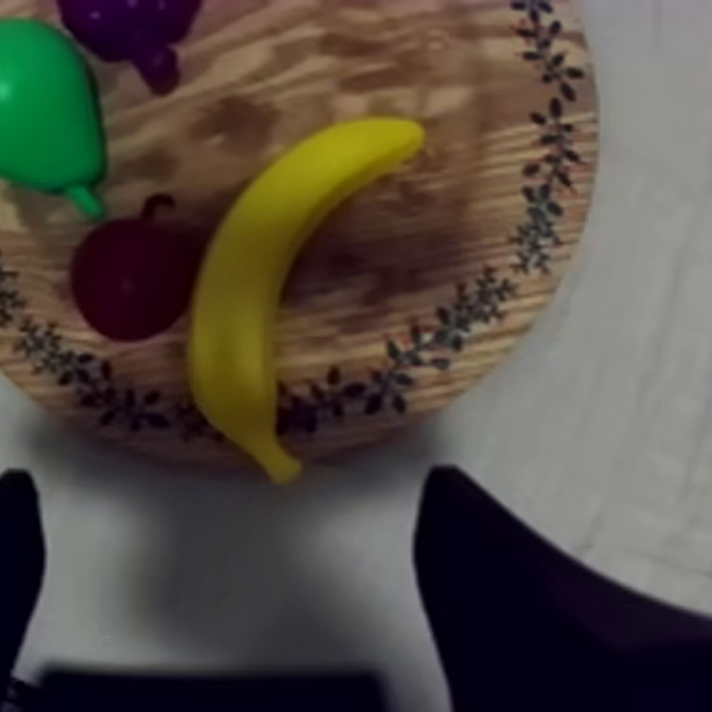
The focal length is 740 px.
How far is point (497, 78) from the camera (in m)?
0.286
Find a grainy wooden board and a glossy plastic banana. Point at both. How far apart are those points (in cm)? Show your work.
Grainy wooden board: pixel (457, 209), depth ~ 29.0 cm
Glossy plastic banana: pixel (254, 284), depth ~ 26.5 cm
Offset across the image ~ 9.0 cm
Depth offset = 29.0 - 26.5 = 2.5 cm
Straight-line distance = sqrt(offset across the image**2 + depth offset**2) = sqrt(9.0**2 + 2.5**2) = 9.3 cm
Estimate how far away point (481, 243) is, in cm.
28.6
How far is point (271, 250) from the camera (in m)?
0.266
